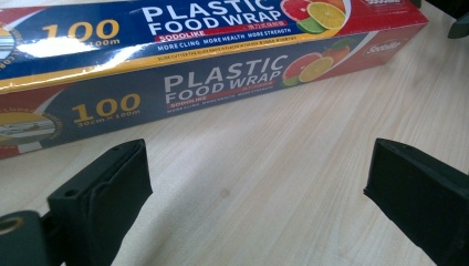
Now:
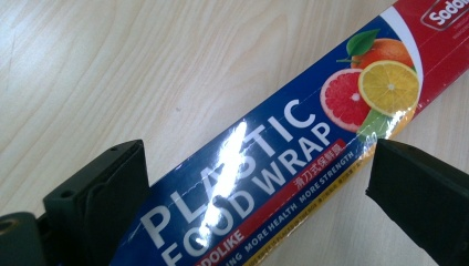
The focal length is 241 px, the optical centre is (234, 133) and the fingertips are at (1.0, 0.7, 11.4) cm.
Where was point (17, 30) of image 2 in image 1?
out of view
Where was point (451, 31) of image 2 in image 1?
[374, 8]
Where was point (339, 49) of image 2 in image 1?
out of view
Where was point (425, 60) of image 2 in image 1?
[353, 12]
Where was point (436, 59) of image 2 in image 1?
[360, 15]
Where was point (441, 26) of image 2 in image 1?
[370, 4]
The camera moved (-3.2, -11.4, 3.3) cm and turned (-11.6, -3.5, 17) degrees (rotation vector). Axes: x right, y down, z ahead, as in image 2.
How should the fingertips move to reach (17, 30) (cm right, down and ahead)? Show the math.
Match in image 1: out of view, so can't triangulate
Depth by eye ~ 17.9 cm
Right of the camera ~ -16.3 cm
Down from the camera ~ -7.7 cm
Offset = (right, down, depth) - fingertips = (-16.3, -7.7, 17.9) - (1.0, 0.7, 11.4) = (-17.3, -8.4, 6.5) cm
If I closed now, would that point be between the fingertips? no
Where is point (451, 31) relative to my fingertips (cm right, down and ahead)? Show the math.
Match in image 1: (374, 8)
Lens distortion: small
Corrected for the turn = (374, 8) rotated by (11.6, 3.5, -17) degrees = (359, -117)
Shift in y = -117 - 31 = -148 px
Pixels from centre = -117 - 133 = -250 px
Depth = (focal length * move down - pixels from centre * move ahead) / shift = (241 * (-11.4) - (-250) * 3.3) / (-148) = (-2747.4 - (-825)) / (-148) = -1922.4 / (-148) = 13.0 cm
Right of the camera = (x - centre x) * depth / focal length = (451 - 234) * 13.0 / 241 = 11.7 cm
Down from the camera = (y - centre y) * depth / focal length = (31 - 133) * 13.0 / 241 = -5.5 cm
Offset = (right, down, depth) - fingertips = (11.7, -5.5, 13.0) - (1.0, 0.7, 11.4) = (10.7, -6.2, 1.6) cm
If I closed now, would that point be between the fingertips? no
